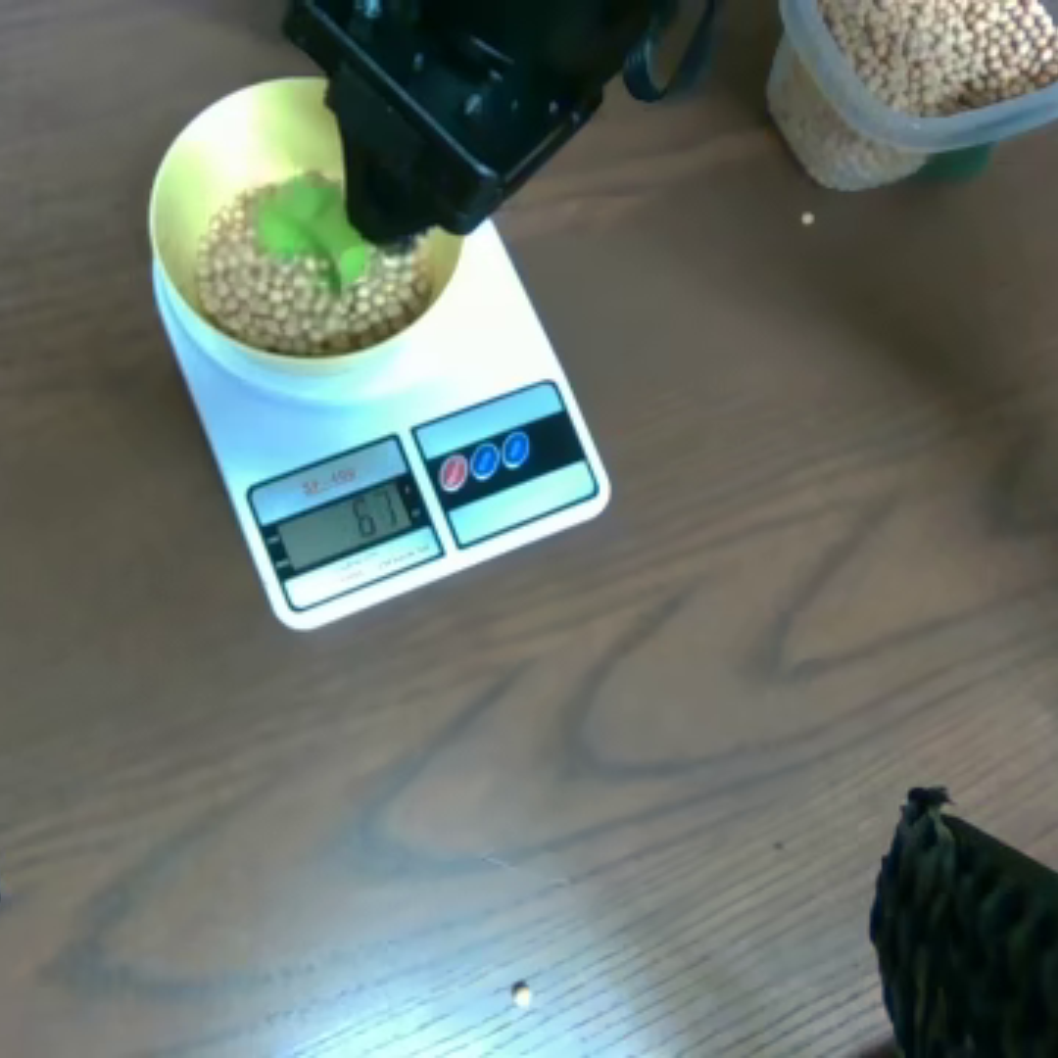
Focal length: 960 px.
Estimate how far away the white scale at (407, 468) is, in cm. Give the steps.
Real size ~ 15.0 cm
Edges: (216, 454), (543, 330)
Apparent size = sqrt((543 - 216)**2 + (454 - 330)**2) = 350 px
Distance = focal length * real size / apparent size = 960 * 15.0 / 350 = 41.1 cm
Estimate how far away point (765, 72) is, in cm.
49.6
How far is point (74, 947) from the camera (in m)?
0.357
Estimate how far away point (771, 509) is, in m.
0.432
